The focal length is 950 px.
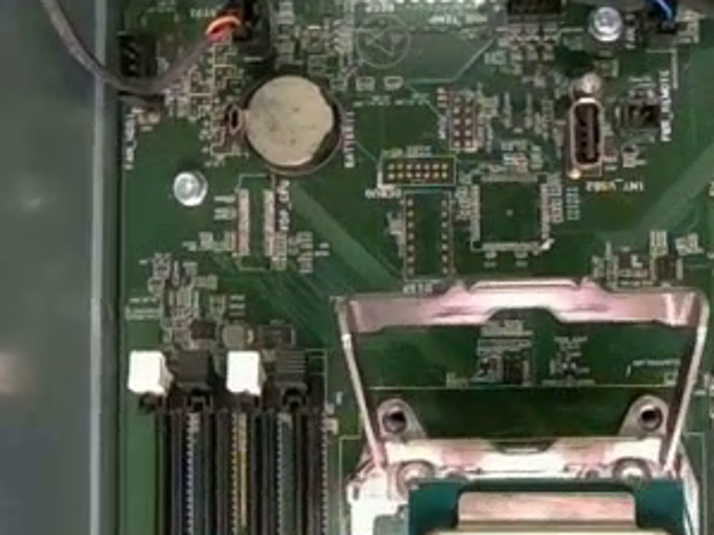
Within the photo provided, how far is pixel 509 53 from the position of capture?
20.9 centimetres

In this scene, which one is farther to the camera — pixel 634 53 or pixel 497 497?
pixel 634 53

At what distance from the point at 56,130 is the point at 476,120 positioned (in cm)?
8.8

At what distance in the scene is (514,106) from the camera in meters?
0.208

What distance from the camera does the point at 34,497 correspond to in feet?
0.625

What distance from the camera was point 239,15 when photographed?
20.0 cm

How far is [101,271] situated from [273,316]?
3.9 centimetres

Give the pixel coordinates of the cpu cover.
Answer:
(528, 302)

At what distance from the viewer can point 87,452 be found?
21.2 cm

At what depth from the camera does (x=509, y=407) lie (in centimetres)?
20.7

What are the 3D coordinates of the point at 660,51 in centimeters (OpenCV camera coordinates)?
(6.8, -4.8, 20.3)

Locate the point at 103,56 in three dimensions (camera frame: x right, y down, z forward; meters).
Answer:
(-0.055, -0.047, 0.215)

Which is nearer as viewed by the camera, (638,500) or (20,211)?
(638,500)

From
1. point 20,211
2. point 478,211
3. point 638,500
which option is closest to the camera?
point 638,500

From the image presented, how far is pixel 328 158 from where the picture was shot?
0.214 metres

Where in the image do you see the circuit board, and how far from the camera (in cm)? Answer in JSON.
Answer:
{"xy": [316, 235], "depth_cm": 21.5}

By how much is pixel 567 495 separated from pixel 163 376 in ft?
0.296

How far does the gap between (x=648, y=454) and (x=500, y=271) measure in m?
0.050

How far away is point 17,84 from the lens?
0.184 metres
